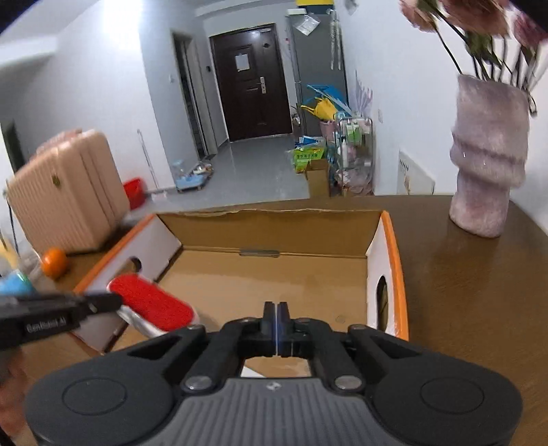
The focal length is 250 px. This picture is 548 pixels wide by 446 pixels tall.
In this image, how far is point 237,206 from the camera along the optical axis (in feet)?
1.57

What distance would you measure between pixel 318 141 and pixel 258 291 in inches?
100.68

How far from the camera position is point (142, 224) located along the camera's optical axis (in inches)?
13.18

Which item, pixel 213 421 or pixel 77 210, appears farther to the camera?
pixel 77 210

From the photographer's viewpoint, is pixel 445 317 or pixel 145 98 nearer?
pixel 445 317

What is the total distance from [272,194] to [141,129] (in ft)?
5.26

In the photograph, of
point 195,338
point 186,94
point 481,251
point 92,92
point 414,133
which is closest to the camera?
point 195,338

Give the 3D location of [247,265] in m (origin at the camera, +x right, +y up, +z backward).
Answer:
(-0.037, -0.024, -0.337)

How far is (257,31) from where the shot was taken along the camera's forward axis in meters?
3.15

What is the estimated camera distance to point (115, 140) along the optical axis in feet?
7.55

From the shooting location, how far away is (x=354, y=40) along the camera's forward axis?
1530 millimetres

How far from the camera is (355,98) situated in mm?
2008

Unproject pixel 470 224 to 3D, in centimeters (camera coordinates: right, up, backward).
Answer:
(30.6, 3.6, -31.3)

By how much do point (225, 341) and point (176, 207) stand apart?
2.61 m

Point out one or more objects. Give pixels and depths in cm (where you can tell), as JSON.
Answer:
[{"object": "pink suitcase", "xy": [65, 192], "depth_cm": 34.5}, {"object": "open cardboard box", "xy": [274, 219], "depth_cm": 31.6}, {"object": "wooden table", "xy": [479, 292], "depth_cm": 23.2}, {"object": "orange", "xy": [53, 262]}]

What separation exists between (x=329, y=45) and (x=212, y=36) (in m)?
2.58

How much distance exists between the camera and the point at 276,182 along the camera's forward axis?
2526 millimetres

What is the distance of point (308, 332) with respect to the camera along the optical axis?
0.10 m
